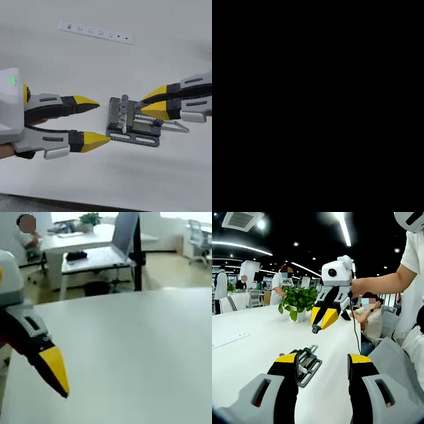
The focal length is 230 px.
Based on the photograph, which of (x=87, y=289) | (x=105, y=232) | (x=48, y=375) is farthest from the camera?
(x=105, y=232)

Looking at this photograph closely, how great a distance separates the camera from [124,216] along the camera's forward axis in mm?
955

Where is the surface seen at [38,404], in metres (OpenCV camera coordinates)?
(-0.127, 0.162, 0.389)

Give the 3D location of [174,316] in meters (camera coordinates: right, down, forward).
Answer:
(0.215, -0.010, 0.690)

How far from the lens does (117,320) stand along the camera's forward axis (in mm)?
666

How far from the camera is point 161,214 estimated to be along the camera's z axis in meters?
4.504

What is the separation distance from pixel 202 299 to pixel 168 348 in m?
0.374

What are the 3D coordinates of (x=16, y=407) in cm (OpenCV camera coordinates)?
(-17.1, 16.8, 38.1)

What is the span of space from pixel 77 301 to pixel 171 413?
0.537 m

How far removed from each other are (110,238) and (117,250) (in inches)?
58.74

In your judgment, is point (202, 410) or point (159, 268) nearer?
point (202, 410)

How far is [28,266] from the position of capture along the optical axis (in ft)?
14.732

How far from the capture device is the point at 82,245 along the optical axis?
2153 millimetres

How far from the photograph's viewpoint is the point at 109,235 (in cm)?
261.2

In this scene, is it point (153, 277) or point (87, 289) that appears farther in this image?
point (153, 277)

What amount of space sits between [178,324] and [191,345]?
100 millimetres

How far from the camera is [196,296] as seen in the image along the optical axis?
0.840m

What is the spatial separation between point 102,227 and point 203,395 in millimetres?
3687

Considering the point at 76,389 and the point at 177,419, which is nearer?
the point at 177,419

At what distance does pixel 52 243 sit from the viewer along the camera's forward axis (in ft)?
7.797

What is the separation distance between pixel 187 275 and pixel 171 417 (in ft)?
11.878

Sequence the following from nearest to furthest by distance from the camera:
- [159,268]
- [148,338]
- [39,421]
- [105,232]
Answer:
[39,421] → [148,338] → [105,232] → [159,268]

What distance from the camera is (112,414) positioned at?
0.367 metres
